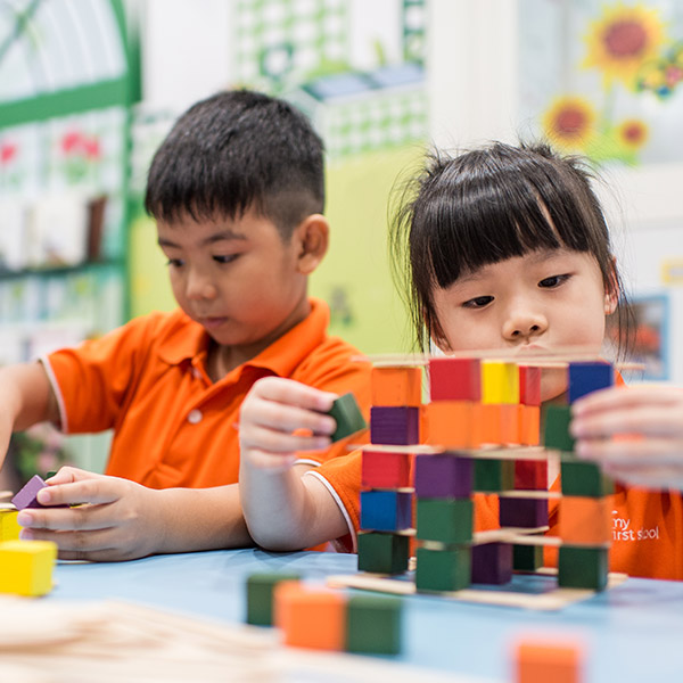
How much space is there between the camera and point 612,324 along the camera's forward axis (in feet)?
4.60

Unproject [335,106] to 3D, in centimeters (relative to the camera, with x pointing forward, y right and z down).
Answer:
(186, -1, -49)

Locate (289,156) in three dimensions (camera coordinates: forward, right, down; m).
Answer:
(1.26, -0.07, -0.26)

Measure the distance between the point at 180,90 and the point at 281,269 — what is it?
3.36 ft

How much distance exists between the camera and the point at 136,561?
79 cm

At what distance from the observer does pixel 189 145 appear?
1.22 meters

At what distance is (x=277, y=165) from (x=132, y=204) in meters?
0.93

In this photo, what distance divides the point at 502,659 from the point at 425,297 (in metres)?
0.60

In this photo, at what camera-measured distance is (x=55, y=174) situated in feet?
7.17

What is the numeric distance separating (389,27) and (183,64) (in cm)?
52

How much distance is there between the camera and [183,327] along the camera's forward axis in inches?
53.4

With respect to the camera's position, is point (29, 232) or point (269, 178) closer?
point (269, 178)

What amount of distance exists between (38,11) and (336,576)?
2022 millimetres

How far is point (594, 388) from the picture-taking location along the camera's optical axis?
60 cm

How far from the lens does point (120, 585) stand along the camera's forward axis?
0.66 meters

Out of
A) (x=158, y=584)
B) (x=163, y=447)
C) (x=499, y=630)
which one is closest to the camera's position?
(x=499, y=630)

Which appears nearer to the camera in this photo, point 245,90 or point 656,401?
point 656,401

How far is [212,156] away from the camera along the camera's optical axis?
1.19 m

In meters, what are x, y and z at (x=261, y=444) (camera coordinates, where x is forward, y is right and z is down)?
(0.69, -0.06, 0.08)

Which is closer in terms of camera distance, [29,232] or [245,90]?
[245,90]

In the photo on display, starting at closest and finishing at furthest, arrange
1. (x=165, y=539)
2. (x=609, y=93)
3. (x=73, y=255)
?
(x=165, y=539), (x=609, y=93), (x=73, y=255)

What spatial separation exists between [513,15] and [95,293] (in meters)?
1.09

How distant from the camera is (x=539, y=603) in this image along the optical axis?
0.56m
